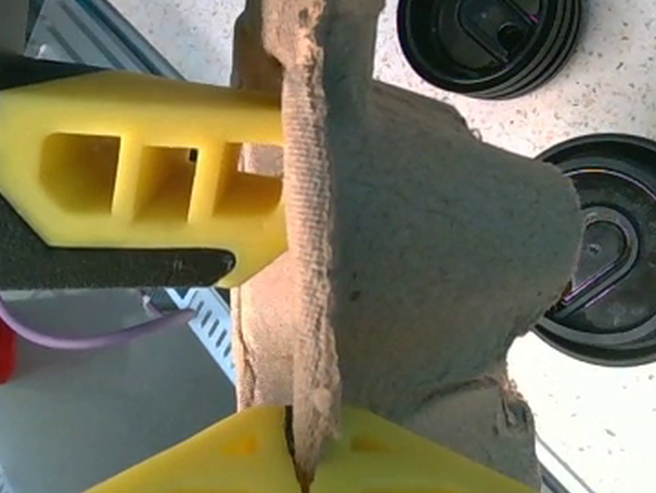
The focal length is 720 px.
### The surface at column 205, row 462 and the surface at column 616, row 422: which is further from the camera?
surface at column 616, row 422

### Measure the surface at column 510, row 464 to the surface at column 134, row 316, straight line. I need it in cm. Number only.
56.0

### Judge whether the surface at column 510, row 464 lies more than 5 centimeters away from the camera.
Yes

### I wonder if the surface at column 563, row 393 is further away from the camera than the surface at column 351, row 296.
Yes

### i need the depth for the surface at column 465, row 41
I need it in cm. Number only.
38.6

### For this image, determine the depth of the surface at column 134, row 316. I need it in cm. Number only.
63.7

### Distance, the surface at column 205, row 462 to the surface at column 563, row 393, in cm? Number only.
36.0

